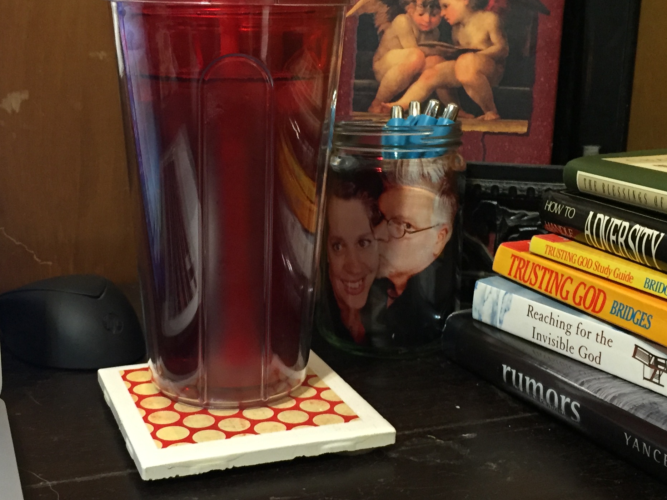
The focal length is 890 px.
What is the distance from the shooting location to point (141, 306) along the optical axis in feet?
2.19

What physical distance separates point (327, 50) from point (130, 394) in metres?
0.24

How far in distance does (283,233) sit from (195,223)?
5 cm

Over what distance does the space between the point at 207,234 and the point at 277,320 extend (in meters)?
0.07

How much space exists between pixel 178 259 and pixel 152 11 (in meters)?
0.14

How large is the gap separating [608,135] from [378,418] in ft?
1.27

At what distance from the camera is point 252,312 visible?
52 cm

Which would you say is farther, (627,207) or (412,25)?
(412,25)

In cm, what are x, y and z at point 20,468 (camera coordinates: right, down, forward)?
(-17, 12, 48)

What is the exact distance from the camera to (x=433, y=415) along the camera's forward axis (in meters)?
0.55

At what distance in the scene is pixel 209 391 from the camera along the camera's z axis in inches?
20.8

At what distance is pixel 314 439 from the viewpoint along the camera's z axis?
49 centimetres

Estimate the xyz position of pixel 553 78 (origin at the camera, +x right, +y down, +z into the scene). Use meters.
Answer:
(0.18, -0.14, 0.72)

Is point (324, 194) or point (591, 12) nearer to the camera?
point (324, 194)

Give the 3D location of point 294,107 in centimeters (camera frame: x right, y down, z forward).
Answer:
(-2, -8, 50)

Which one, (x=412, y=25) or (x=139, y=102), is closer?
(x=139, y=102)

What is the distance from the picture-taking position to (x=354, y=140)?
60 centimetres

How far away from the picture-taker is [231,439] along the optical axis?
48 centimetres

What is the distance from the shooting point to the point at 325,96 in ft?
1.73

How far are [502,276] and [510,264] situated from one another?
2 cm

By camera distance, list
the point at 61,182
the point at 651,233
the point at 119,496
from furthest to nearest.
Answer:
the point at 61,182 > the point at 651,233 > the point at 119,496

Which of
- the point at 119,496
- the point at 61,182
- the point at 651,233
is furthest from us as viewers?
the point at 61,182

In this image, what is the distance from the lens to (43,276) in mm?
727
